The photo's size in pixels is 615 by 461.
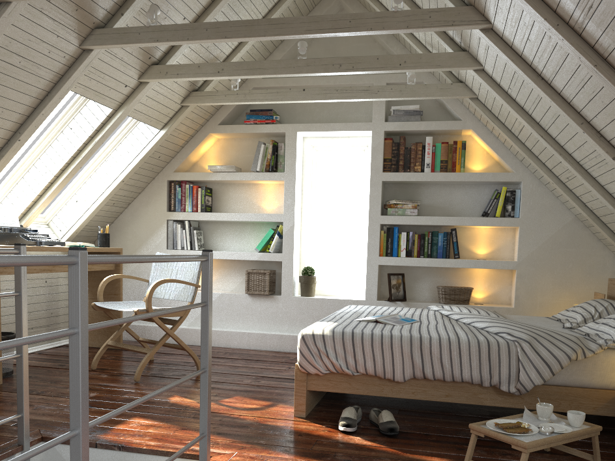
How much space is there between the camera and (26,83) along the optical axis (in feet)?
10.3

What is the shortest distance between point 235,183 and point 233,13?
57.5 inches

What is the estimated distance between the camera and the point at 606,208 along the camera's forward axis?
3.42 meters

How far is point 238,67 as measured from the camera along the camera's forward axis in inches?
144

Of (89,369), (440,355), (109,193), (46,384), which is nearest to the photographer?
(440,355)

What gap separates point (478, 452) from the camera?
232 centimetres

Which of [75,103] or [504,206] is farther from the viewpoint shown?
[504,206]

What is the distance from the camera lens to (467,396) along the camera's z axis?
260 centimetres

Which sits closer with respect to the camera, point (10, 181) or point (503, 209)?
point (10, 181)

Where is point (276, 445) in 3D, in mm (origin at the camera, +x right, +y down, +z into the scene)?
(-132, 912, 2351)

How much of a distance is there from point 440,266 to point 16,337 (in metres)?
3.07

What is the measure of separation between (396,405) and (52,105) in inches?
100

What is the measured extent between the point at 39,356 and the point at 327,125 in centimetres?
280

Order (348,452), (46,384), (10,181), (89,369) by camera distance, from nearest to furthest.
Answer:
(348,452) → (46,384) → (89,369) → (10,181)

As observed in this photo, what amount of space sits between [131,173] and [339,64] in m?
1.96

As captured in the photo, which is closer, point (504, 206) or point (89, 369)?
point (89, 369)

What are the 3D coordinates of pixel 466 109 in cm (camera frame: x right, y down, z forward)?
(119, -90, 443)

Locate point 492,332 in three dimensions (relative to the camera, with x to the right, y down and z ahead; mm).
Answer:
(912, 501, 2781)

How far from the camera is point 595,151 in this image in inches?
113

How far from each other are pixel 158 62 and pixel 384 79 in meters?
1.72

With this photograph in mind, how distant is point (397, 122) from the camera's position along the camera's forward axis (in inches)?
179

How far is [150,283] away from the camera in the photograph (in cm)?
406

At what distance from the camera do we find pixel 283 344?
4.61 metres
